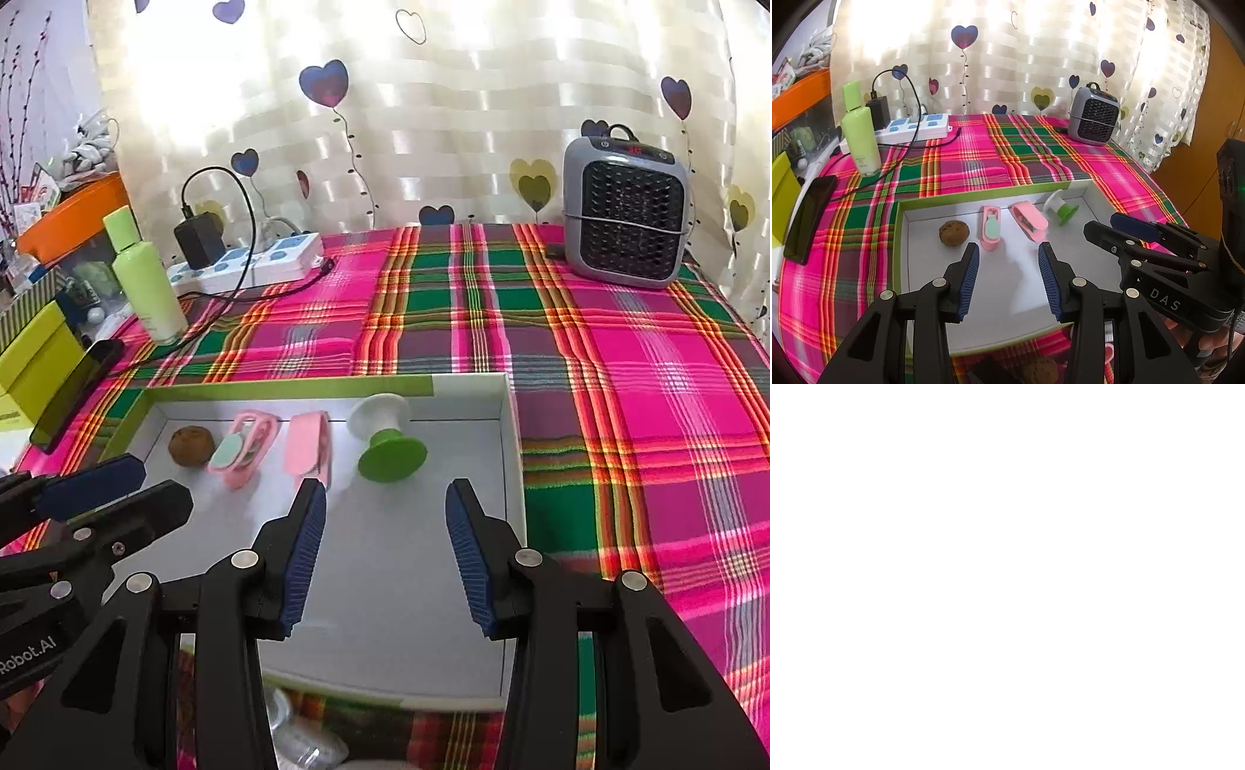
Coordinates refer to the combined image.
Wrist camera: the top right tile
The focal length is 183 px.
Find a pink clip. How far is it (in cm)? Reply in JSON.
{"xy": [1028, 224], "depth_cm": 19.5}
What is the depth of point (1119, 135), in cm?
58.3
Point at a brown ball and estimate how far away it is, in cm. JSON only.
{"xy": [953, 232], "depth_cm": 16.5}
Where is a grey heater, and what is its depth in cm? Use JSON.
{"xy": [1094, 116], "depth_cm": 33.3}
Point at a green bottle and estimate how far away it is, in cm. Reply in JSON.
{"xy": [859, 130], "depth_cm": 17.6}
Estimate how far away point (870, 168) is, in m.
0.222
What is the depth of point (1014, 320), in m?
0.136
